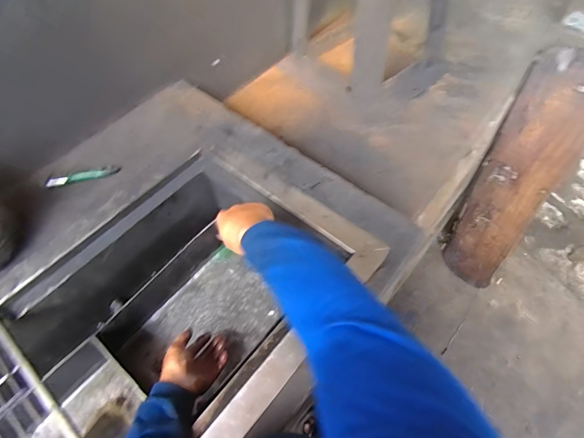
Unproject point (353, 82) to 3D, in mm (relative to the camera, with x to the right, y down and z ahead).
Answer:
(171, -381, 955)

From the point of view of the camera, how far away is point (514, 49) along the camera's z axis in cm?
113.8

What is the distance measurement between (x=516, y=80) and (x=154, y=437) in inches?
53.10

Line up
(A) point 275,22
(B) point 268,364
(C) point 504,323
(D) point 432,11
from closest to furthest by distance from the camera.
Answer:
(B) point 268,364
(D) point 432,11
(A) point 275,22
(C) point 504,323

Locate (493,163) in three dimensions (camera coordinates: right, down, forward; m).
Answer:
(0.769, -0.214, 1.298)

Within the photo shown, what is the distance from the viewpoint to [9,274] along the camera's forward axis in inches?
26.33

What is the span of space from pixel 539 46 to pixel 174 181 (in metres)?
1.245

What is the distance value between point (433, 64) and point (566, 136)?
510mm

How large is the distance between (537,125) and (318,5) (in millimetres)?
856

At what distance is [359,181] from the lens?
90.3 centimetres

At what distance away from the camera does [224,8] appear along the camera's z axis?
0.958 m

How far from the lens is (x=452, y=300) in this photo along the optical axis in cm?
148.2

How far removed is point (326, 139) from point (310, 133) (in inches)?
2.00

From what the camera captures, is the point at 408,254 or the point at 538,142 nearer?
the point at 408,254

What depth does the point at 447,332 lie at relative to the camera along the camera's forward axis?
4.661 ft

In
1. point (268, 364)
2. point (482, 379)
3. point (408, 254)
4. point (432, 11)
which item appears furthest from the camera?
point (482, 379)

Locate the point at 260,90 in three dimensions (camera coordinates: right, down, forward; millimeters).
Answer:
(-101, -414, 1113)

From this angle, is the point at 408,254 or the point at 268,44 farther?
the point at 268,44

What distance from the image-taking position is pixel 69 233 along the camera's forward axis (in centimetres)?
70.9

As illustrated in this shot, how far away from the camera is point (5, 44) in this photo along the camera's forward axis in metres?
0.706

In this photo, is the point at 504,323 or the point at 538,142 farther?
the point at 504,323

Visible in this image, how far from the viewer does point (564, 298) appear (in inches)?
57.26

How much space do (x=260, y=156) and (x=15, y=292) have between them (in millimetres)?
542
